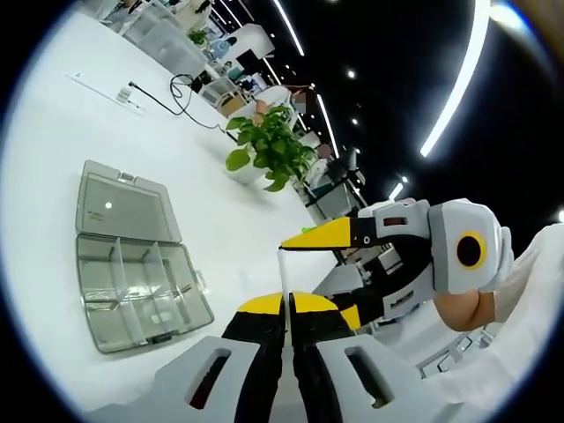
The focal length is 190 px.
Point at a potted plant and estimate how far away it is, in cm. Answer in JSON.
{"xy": [269, 143], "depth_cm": 61.1}
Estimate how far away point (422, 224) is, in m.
0.13
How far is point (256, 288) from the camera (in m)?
0.40
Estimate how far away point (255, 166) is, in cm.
65.2
